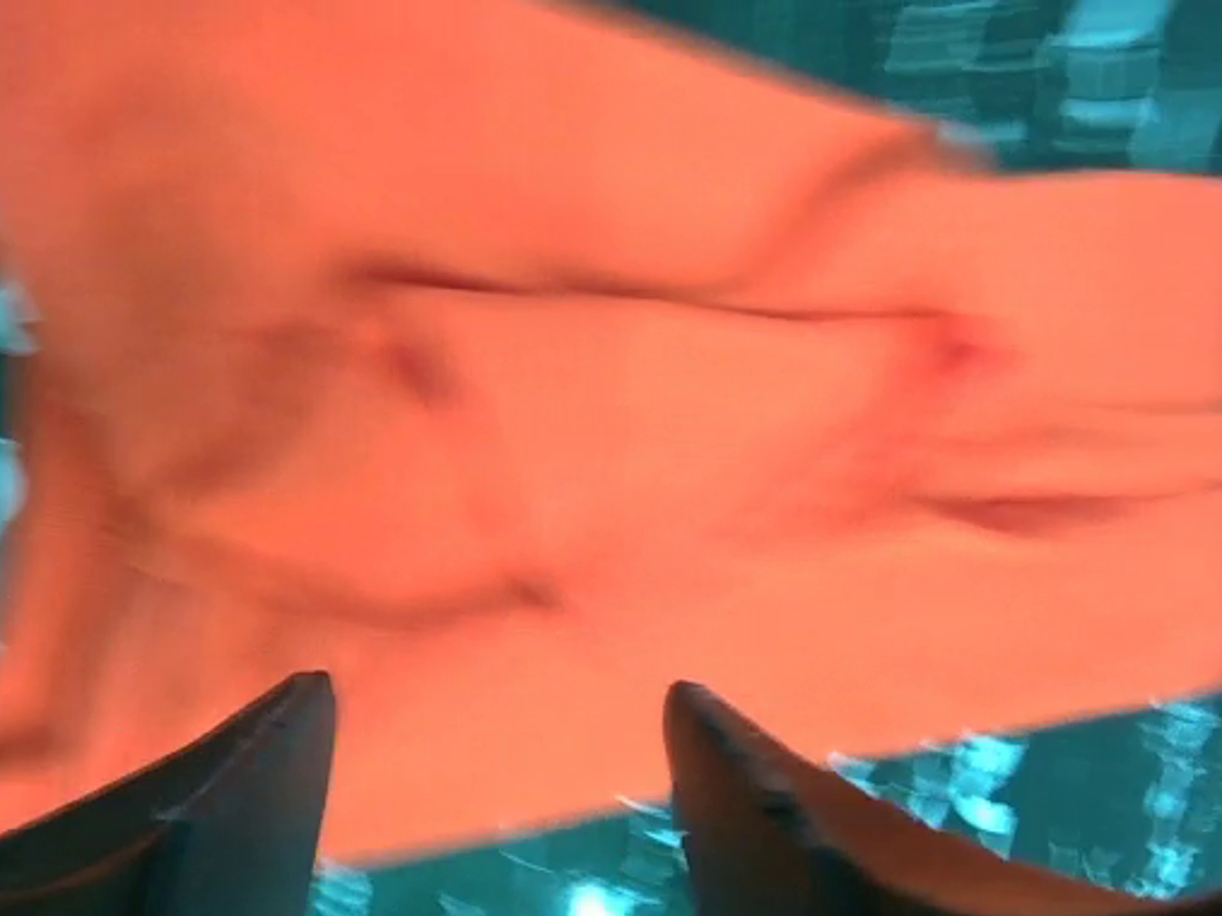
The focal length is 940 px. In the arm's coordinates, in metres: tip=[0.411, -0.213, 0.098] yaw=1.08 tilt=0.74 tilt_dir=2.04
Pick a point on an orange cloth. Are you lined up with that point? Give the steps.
Orange cloth: at (521, 362)
Spot straight below the gripper: (345, 584)
Gap right in the picture ≈ 0.042 m
Gap up in the picture ≈ 0.049 m
Picture right, in the arm's axes = (cos(yaw), sin(yaw)) = (cos(1.08), sin(1.08)) = (0.471, 0.882)
Picture up, in the arm's axes = (-sin(yaw), cos(yaw)) = (-0.882, 0.471)
Move = gap right · picture right + gap up · picture up = 0.042 · (0.471, 0.882) + 0.049 · (-0.882, 0.471) = (-0.023, 0.060) m
Goal = tip + move = (0.411, -0.213) + (-0.023, 0.060) = (0.388, -0.153) m
Length of the move = √((-0.023)² + 0.060²) = 0.064 m
Lined up (within 0.02 m)? 0.064 ≥ 0.02, so no
